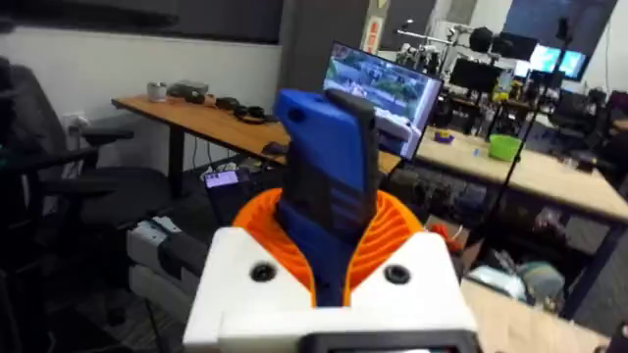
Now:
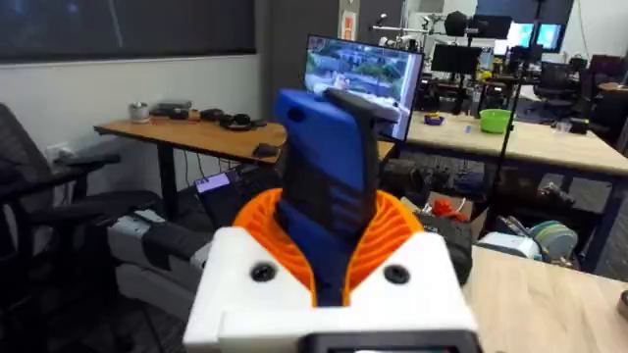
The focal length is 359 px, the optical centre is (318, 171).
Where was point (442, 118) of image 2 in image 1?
[452, 137]
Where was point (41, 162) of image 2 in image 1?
[58, 129]
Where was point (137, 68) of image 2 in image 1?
[161, 47]
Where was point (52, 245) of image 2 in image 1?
[58, 210]
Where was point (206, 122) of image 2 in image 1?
[221, 109]
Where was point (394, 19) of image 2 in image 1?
[420, 25]
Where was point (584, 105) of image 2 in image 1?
[596, 139]
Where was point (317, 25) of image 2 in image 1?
[343, 28]
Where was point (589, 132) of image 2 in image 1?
[594, 171]
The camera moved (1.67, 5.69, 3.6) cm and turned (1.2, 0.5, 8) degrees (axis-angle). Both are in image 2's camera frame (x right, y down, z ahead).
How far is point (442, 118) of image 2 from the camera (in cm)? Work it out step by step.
Same point in image 1: (452, 137)
Lens distortion: small
With the camera's turn undone = (452, 137) rotated by (-1.2, -0.5, -8) degrees = (443, 127)
Shift in y = 127 - 118 = 9 px, too small to triangulate
Estimated depth ≈ 251.5 cm
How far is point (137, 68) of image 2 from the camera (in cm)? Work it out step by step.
Same point in image 1: (161, 47)
Lens distortion: small
With the camera's turn undone = (161, 47) rotated by (-1.2, -0.5, -8) degrees = (143, 78)
Shift in y = 78 - 68 = 10 px
Pixels from centre = 78 - 171 = -93 px
Depth = (focal length · move down - pixels from centre · move ahead) / shift = (359 · 5.69 - (-93) · 3.6) / 10 = (2042.71 - (-334.8)) / 10 = 2377.51 / 10 = 237.8 cm
